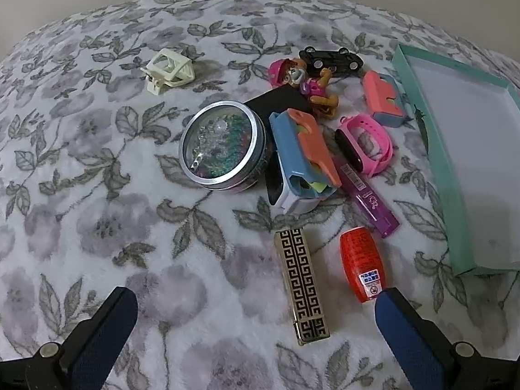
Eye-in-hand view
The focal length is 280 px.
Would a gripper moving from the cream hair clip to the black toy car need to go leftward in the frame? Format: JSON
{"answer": "no"}

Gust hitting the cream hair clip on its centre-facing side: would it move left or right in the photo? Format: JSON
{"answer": "left"}

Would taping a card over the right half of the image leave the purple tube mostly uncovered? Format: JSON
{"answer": "no"}

